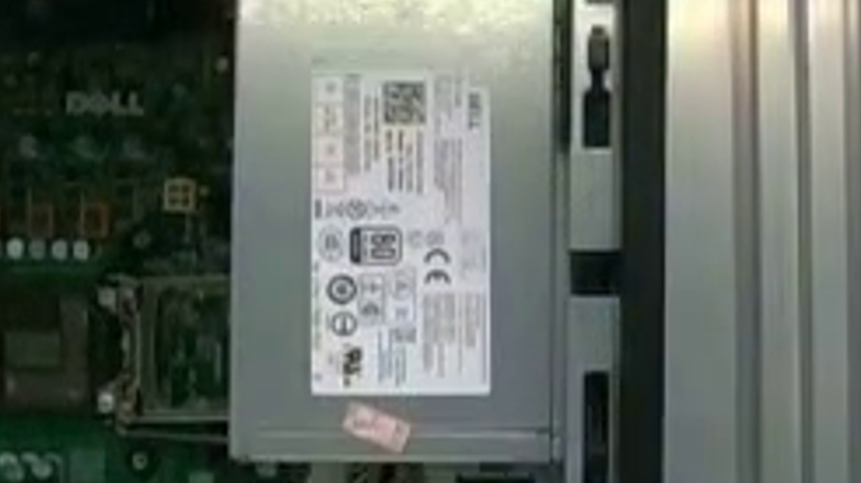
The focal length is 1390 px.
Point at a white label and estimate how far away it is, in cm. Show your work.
Position in the image: (400, 138)
Endpoints: (400, 75), (400, 393)
Apparent size = 393 - 75 = 318 px
Real size ≈ 7.6 cm
Depth = focal length * real size / apparent size = 1390 * 7.6 / 318 = 33.2 cm
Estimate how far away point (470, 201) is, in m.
0.331
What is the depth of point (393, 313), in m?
0.331
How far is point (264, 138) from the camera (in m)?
0.331
